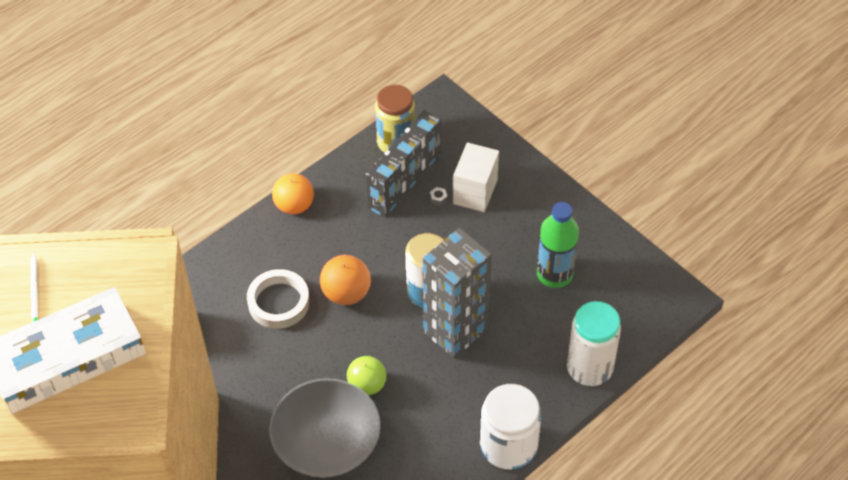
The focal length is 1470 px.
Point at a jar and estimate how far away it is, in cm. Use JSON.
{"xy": [593, 343], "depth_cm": 218.1}
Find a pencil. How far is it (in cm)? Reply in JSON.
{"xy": [34, 288], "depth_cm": 186.5}
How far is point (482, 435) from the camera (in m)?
2.174
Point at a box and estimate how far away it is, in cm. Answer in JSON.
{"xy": [404, 163], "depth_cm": 243.2}
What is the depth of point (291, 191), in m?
2.432
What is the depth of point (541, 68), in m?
3.894
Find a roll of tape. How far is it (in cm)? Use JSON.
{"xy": [278, 279], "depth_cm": 238.8}
